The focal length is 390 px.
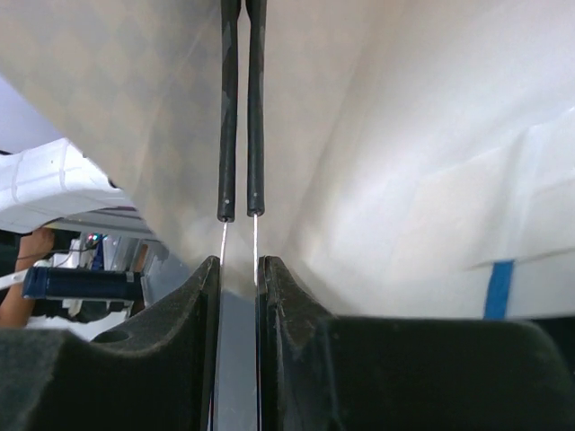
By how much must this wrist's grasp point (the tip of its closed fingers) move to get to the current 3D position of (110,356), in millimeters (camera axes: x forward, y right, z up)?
(-107, -1, 3)

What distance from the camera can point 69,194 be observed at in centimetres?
28.3

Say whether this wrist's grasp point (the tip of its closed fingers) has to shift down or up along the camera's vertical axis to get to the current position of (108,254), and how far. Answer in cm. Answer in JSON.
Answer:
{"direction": "down", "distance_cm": 7.6}

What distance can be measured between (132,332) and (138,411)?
0.023 meters

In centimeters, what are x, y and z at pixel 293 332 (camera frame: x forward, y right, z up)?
(7.6, 0.1, -2.3)

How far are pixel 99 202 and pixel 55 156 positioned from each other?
0.046m

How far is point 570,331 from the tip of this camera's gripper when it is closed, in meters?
0.129

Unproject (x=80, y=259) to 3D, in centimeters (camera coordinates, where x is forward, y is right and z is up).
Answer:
(112.3, -62.1, -13.3)

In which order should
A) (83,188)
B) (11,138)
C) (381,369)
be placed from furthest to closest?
(11,138)
(83,188)
(381,369)

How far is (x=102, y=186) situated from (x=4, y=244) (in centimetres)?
17.6

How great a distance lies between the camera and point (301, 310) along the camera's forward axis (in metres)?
0.091

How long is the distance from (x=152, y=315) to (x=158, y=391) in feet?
0.085

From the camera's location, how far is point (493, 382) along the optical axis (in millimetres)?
32

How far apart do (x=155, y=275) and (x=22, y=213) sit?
0.346 metres

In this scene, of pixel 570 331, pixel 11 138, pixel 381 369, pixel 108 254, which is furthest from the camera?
pixel 108 254

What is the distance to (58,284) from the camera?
26.30 inches

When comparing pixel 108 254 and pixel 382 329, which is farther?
pixel 108 254

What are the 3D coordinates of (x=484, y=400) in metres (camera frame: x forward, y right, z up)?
(0.031, 0.015, -0.014)

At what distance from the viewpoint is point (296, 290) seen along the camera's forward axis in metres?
0.105

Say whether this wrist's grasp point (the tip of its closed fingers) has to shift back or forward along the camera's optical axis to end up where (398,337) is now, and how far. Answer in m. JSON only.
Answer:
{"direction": "back", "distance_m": 0.114}

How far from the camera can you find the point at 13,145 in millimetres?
493

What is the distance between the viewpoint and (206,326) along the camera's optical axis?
0.368ft

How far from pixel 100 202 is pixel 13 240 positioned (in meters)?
0.139

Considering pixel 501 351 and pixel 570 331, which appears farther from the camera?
pixel 570 331

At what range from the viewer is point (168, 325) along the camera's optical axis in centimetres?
7.9

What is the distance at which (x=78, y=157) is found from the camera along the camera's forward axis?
0.859 feet

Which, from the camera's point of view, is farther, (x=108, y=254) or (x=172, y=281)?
(x=108, y=254)
